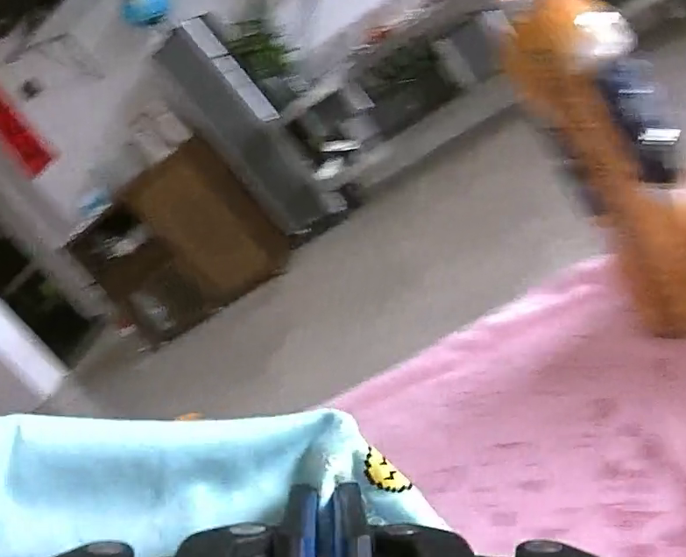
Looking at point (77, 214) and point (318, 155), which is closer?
point (318, 155)

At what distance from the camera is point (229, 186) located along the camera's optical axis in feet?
7.783

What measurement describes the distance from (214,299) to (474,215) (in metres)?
1.170

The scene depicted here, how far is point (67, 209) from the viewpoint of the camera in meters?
2.801

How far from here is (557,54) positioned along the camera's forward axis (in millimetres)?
359

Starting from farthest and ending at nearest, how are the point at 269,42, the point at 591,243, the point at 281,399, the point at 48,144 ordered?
the point at 48,144 → the point at 269,42 → the point at 281,399 → the point at 591,243

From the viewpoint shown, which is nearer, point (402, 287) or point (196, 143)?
point (402, 287)

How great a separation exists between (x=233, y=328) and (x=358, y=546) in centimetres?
226.7

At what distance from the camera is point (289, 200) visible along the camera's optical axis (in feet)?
7.973

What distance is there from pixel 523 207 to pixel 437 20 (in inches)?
31.32

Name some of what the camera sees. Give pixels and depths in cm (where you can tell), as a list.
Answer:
- pink blanket (625,458): 38.6 cm
- orange-filled bottle (598,143): 37.7 cm
- pale blue garment (38,493)

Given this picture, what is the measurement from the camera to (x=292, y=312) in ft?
6.843

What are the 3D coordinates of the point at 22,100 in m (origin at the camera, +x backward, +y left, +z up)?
(-2.555, 1.395, 0.814)

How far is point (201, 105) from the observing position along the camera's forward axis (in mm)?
2278

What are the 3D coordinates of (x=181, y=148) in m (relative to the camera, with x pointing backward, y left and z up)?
(-2.245, 0.568, 0.469)

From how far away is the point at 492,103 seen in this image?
2233 millimetres

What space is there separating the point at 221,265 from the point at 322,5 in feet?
3.406

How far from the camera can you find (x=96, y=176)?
8.813 feet
